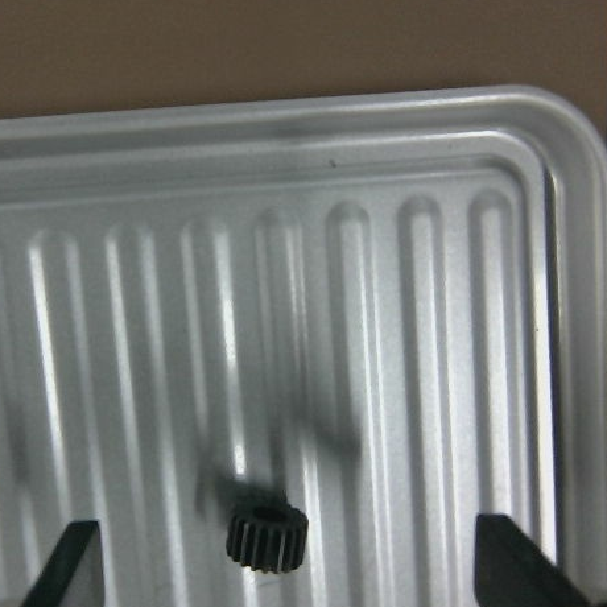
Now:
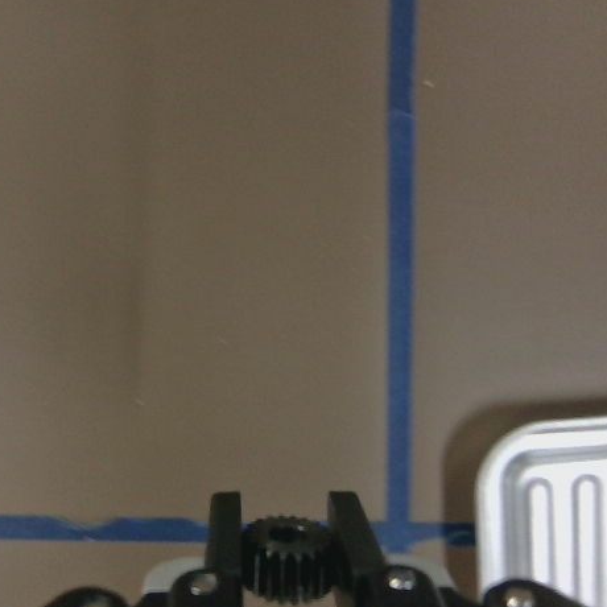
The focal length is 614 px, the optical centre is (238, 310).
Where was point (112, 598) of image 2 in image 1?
on the gripper
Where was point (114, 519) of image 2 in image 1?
out of view
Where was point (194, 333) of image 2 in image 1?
out of view
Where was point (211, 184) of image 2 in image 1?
out of view
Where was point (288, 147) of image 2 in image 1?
out of view
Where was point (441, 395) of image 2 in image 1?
out of view
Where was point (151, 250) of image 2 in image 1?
out of view
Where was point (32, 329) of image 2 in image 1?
out of view
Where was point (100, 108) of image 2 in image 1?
out of view
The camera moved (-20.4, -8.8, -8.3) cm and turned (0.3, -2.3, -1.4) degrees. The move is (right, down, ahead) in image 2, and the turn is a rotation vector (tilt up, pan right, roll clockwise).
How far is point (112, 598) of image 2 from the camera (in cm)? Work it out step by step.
In image 1: it moves with the camera, so can't triangulate
Depth ≈ 10.4 cm
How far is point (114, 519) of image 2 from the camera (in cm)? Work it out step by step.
In image 1: out of view, so can't triangulate
Depth ≈ 24.7 cm
